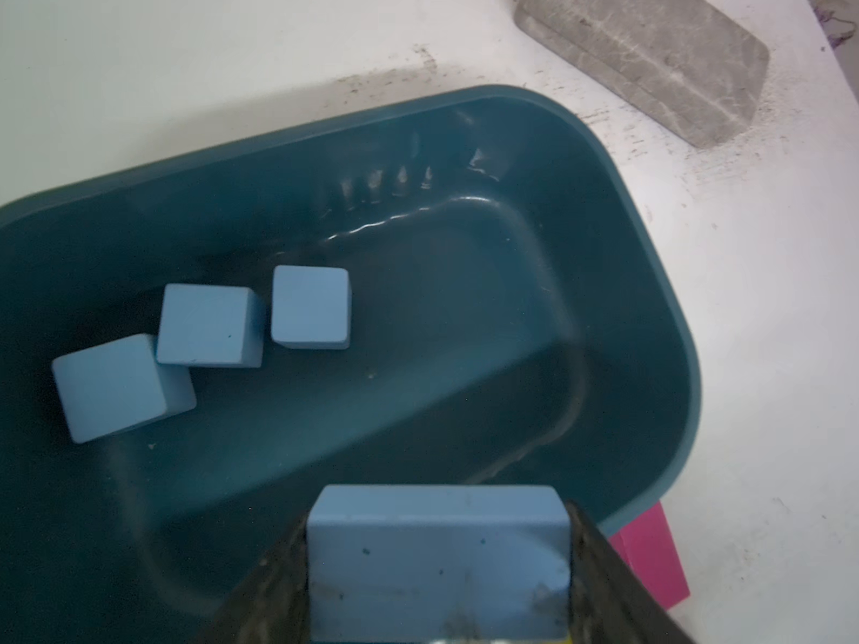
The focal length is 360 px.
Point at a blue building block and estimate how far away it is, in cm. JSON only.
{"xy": [118, 390], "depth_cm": 13.3}
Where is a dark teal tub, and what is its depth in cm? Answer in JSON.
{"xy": [517, 370], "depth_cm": 19.7}
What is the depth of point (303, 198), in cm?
15.7
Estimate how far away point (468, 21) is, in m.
0.234
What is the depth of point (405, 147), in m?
0.154
